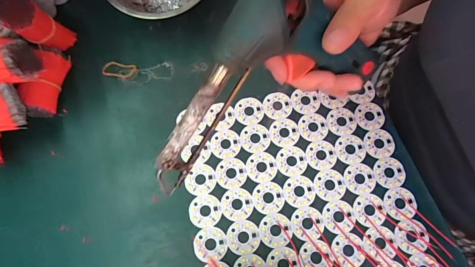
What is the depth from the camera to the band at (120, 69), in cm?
33.2
